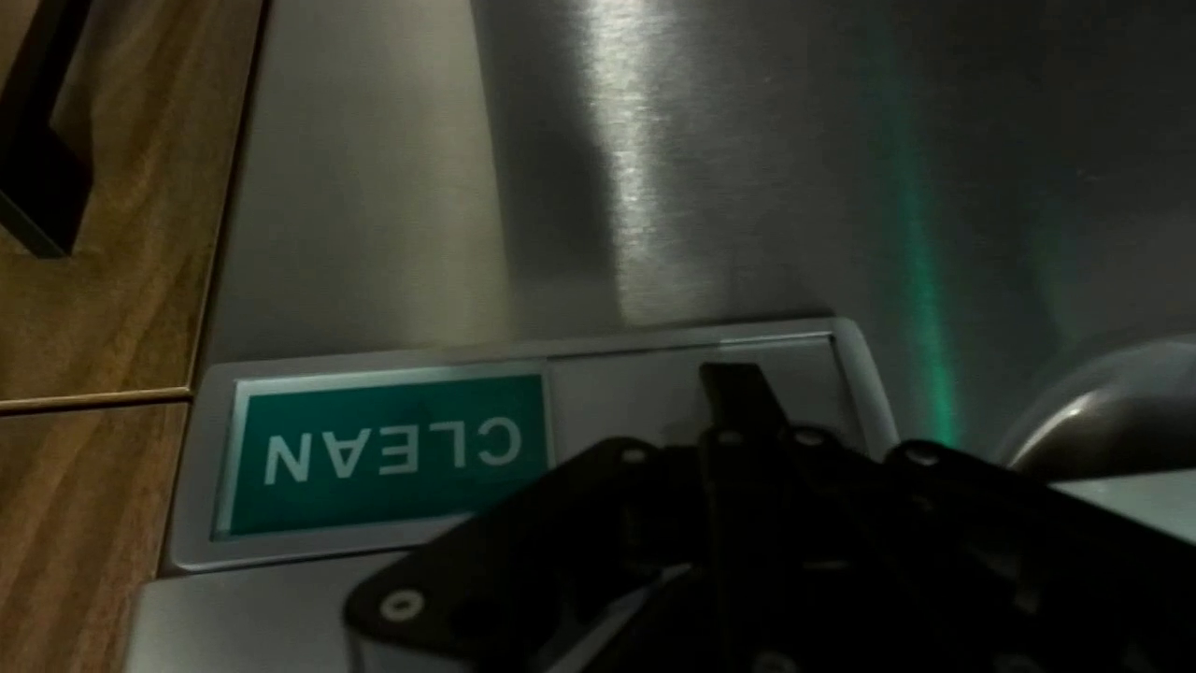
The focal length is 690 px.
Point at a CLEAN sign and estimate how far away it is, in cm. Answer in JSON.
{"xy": [496, 401], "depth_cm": 18.0}
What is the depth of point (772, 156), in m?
0.234
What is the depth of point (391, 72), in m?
0.241
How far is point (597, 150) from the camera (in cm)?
22.9
